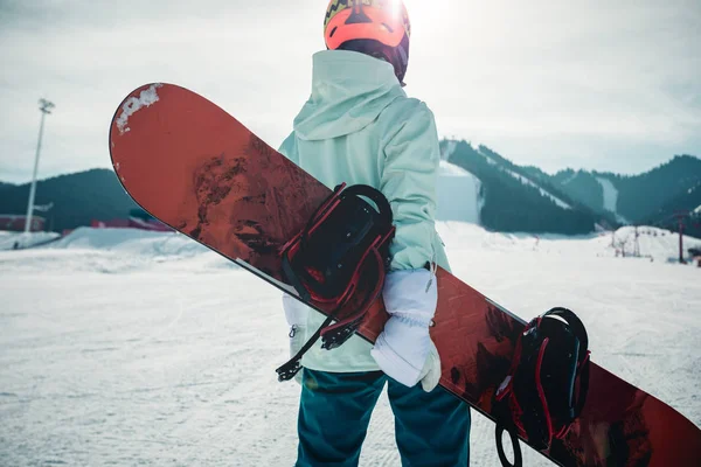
Would the snowboard binding at [339, 263] go between two walls 42 centimetres apart? True or false? -> true
How long is the white glove at [409, 329] please? A rough figure will do. Say it as you would aloud. -> twenty-seven centimetres
Estimate the camera's range to the light blue jacket at [375, 158]. A rough figure will do. Say it as you would aloud. -> one hundred fifteen centimetres
Need to know how long the snowboard binding at [339, 263] is before moving on. A rough figure will do. Say it as you would aloud. -> fifty centimetres
What's the camera's distance to the white glove at [409, 329]? A rough figure will do. Say it as you would aloud. -> ninety-nine centimetres
